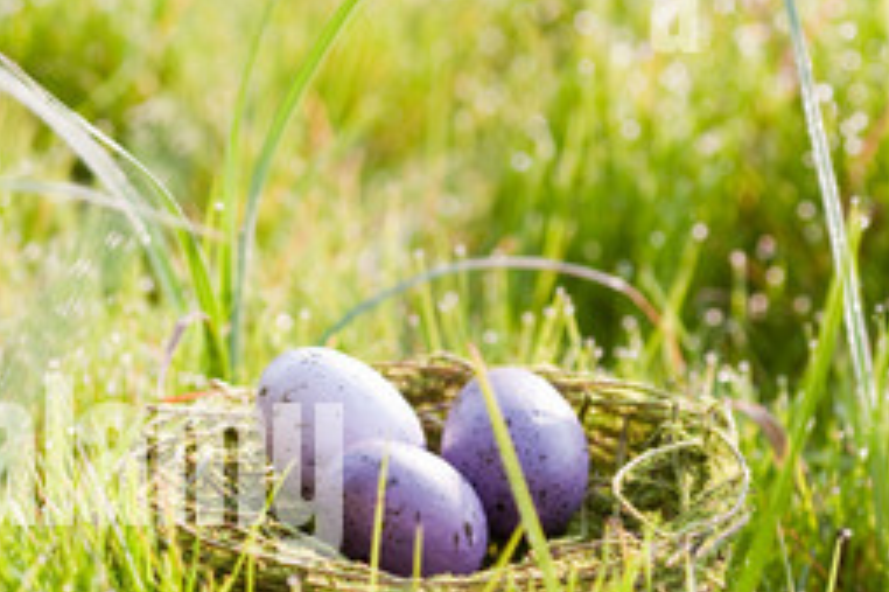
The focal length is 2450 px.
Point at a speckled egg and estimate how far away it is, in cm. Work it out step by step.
Location: (533, 450)
Endpoints: (474, 380), (565, 527)
Span in the image = √((565 - 474)² + (527 - 380)²) = 173 px
Real span ≈ 3.1 cm
Depth = focal length · real span / span in the image = 2450 · 3.1 / 173 = 43.9 cm
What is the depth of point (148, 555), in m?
0.405
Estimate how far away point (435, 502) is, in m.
0.419
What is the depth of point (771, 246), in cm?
57.2
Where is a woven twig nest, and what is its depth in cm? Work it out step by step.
Location: (610, 537)
Endpoints: (162, 516), (743, 495)
Span in the image = √((743 - 162)² + (516 - 495)²) = 581 px
Real span ≈ 10.2 cm
Depth = focal length · real span / span in the image = 2450 · 10.2 / 581 = 43.0 cm
